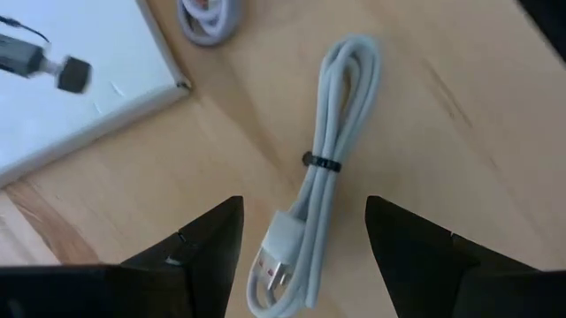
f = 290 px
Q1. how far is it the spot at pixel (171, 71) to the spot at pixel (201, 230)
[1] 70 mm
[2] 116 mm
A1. 1

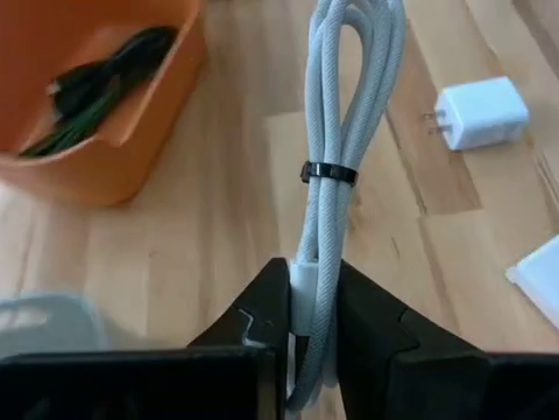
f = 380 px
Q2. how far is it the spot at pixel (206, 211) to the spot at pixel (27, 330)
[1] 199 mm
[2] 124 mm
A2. 2

